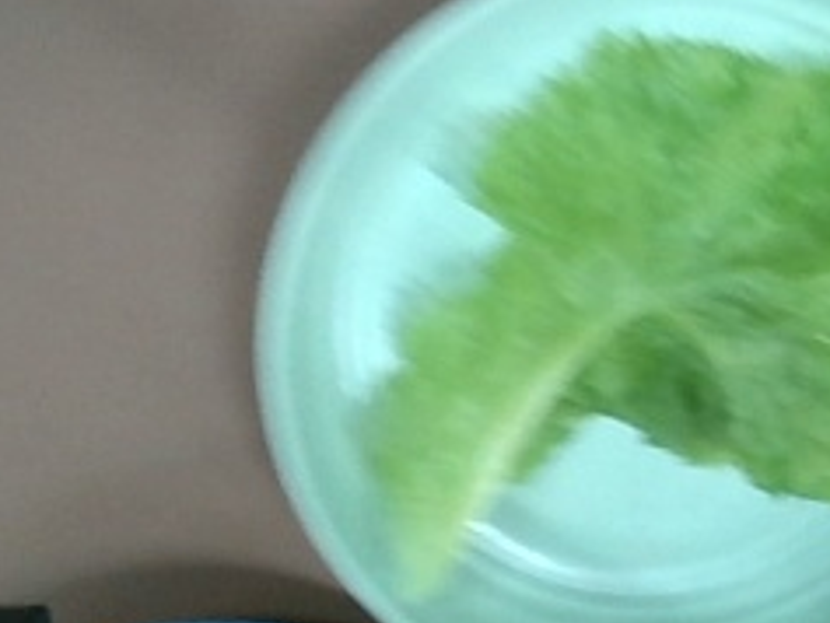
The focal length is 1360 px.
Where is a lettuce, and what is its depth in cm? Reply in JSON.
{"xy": [705, 288], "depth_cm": 33.5}
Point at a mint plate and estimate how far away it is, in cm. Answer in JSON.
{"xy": [316, 369], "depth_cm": 33.6}
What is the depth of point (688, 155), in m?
0.335
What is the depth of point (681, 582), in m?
0.365
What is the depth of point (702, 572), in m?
0.365
